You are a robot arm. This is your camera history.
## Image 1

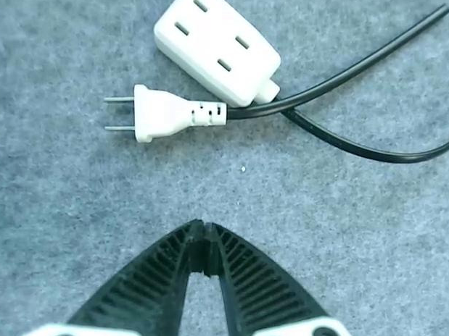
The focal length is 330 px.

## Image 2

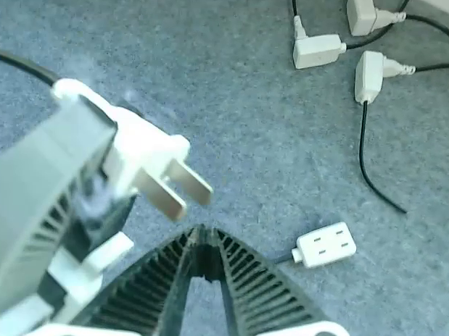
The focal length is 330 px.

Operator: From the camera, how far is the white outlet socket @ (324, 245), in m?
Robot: In camera coordinates, the white outlet socket @ (324, 245) has a depth of 0.304 meters.
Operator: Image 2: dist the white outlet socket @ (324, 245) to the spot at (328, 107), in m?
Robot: Measured point to point, the white outlet socket @ (324, 245) and the spot at (328, 107) are 0.156 meters apart.
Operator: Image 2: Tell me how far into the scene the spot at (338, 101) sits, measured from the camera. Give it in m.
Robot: The range from the camera to the spot at (338, 101) is 0.368 meters.
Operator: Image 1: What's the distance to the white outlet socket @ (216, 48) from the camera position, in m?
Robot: The distance from the camera to the white outlet socket @ (216, 48) is 0.134 meters.
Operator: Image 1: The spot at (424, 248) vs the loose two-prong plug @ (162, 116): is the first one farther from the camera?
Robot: yes
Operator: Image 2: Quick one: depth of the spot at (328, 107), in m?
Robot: Along the camera's viewing axis, the spot at (328, 107) is 0.367 meters out.
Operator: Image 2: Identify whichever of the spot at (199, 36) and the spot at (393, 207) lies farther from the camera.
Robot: Comparing the spot at (393, 207) and the spot at (199, 36), the more distant object is the spot at (199, 36).
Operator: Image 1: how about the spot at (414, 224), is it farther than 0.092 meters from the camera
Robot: yes
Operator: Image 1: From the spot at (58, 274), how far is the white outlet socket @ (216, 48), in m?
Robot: Measured point to point, the spot at (58, 274) and the white outlet socket @ (216, 48) are 0.121 meters apart.
